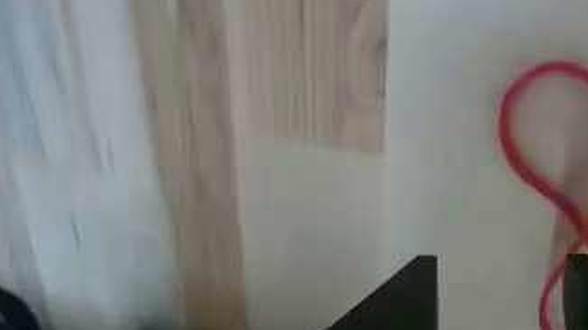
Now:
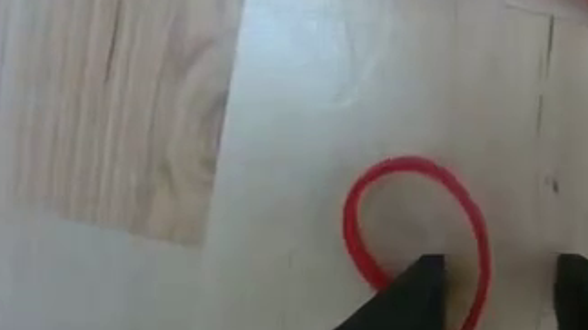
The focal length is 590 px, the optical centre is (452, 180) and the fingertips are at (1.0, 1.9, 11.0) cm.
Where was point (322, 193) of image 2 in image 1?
[473, 104]
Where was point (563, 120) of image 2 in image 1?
out of view
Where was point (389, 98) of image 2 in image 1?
[515, 22]
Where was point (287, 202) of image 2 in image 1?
[446, 113]
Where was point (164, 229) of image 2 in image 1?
[354, 141]
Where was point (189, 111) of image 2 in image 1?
[361, 50]
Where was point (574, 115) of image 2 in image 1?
out of view
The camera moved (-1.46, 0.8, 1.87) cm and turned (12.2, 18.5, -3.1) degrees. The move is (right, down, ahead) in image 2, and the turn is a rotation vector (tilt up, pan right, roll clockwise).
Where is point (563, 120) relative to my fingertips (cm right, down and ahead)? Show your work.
In image 1: out of view, so can't triangulate
Depth ≈ 9.8 cm
Right of the camera = (x − centre x) × depth / focal length = (563 − 452) × 9.8 / 590 = 1.8 cm
Down from the camera = (y − centre y) × depth / focal length = (120 − 180) × 9.8 / 590 = -1.0 cm
Offset = (right, down, depth) − fingertips = (1.8, -1.0, 9.8) − (1.0, 1.9, 11.0) = (0.8, -2.9, -1.2) cm
Between the fingers? no
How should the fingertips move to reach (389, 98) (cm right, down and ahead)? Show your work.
In image 1: (515, 22)
Lens distortion: small
Corrected for the turn = (515, 22) rotated by (-12.2, -18.5, 3.1) degrees = (328, 149)
Shift in x = 328 − 389 = -61 px
Pixels from centre = 328 − 452 = -124 px
Depth = (focal length × move right − pixels from centre × move ahead) / shift = (590 × (-1.46) − (-124) × 1.87) / (-61) = (-861.4 − (-231.88)) / (-61) = -629.52 / (-61) = 10.3 cm
Right of the camera = (x − centre x) × depth / focal length = (389 − 452) × 10.3 / 590 = -1.1 cm
Down from the camera = (y − centre y) × depth / focal length = (98 − 180) × 10.3 / 590 = -1.4 cm
Offset = (right, down, depth) − fingertips = (-1.1, -1.4, 10.3) − (1.0, 1.9, 11.0) = (-2.1, -3.3, -0.7) cm
Between the fingers? no
